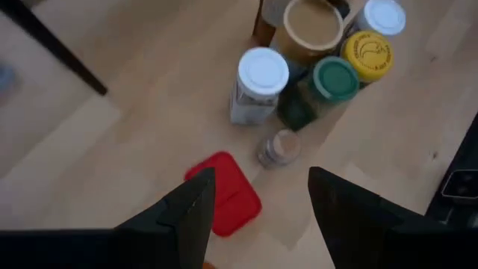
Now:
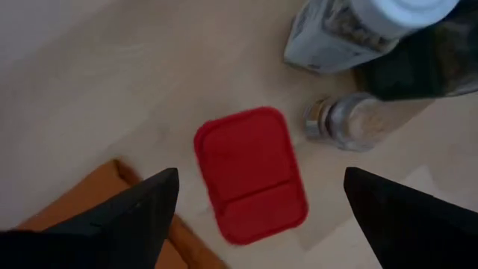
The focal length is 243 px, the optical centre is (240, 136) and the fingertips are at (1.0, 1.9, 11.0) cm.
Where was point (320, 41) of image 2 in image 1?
[242, 109]
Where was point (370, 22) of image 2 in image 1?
[254, 96]
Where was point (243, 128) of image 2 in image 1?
[209, 165]
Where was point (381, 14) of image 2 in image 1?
[255, 93]
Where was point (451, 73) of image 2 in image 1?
[314, 106]
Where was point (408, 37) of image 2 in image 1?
[284, 94]
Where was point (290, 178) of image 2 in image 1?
[241, 189]
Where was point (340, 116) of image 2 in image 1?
[269, 145]
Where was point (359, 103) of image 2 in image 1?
[276, 135]
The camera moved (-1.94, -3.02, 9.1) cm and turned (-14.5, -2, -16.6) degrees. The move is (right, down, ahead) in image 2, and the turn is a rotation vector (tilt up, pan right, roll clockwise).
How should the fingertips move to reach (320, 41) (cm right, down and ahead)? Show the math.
Match in image 1: (242, 109)
Lens distortion: small
With the camera's turn undone = (242, 109) rotated by (14.5, 2, 16.6) degrees = (268, 47)
Disparity in x = 268 - 320 = -52 px
Pixels from centre = 268 - 240 = 28 px
Depth = (focal length · move right - pixels from centre · move ahead) / disparity = (243 · (-1.94) - 28 · 9.1) / (-52) = (-471.42 - 254.8) / (-52) = -726.22 / (-52) = 14.0 cm
Right of the camera = (x - centre x) · depth / focal length = (320 - 240) · 14.0 / 243 = 4.6 cm
Down from the camera = (y - centre y) · depth / focal length = (41 - 136) · 14.0 / 243 = -5.5 cm
Offset = (right, down, depth) - fingertips = (4.6, -5.5, 14.0) - (1.0, 1.9, 11.0) = (3.6, -7.4, 3.0) cm
Would closing now pinch that exact spot? no
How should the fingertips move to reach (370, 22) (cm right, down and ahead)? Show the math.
Match in image 1: (254, 96)
Lens distortion: small
With the camera's turn undone = (254, 96) rotated by (14.5, 2, 16.6) degrees = (285, 37)
Disparity in x = 285 - 370 = -85 px
Pixels from centre = 285 - 240 = 45 px
Depth = (focal length · move right - pixels from centre · move ahead) / disparity = (243 · (-1.94) - 45 · 9.1) / (-85) = (-471.42 - 409.5) / (-85) = -880.92 / (-85) = 10.4 cm
Right of the camera = (x - centre x) · depth / focal length = (370 - 240) · 10.4 / 243 = 5.6 cm
Down from the camera = (y - centre y) · depth / focal length = (22 - 136) · 10.4 / 243 = -4.9 cm
Offset = (right, down, depth) - fingertips = (5.6, -4.9, 10.4) - (1.0, 1.9, 11.0) = (4.6, -6.8, -0.6) cm
Would closing now pinch that exact spot? no
